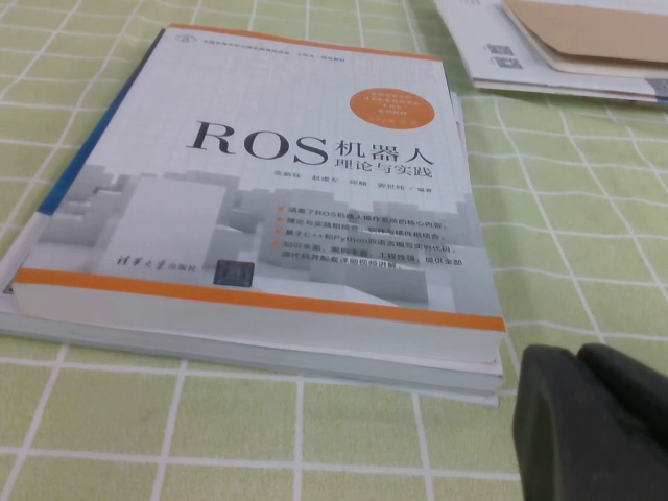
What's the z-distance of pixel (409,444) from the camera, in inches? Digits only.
9.3
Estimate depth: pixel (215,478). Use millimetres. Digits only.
224
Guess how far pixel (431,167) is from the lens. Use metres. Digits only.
0.328
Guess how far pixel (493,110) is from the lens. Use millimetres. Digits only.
443
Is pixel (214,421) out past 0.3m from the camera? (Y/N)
N
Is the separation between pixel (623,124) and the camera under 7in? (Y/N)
N
